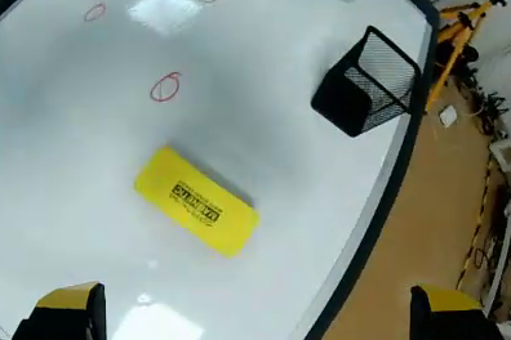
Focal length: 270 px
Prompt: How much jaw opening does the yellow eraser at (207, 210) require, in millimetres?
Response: 47 mm

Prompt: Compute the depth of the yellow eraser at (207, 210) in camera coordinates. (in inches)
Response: 9 in

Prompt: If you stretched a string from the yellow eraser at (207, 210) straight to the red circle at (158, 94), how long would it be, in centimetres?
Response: 13 cm

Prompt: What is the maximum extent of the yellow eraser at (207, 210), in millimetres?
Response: 108 mm

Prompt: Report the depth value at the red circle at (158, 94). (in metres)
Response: 0.26 m

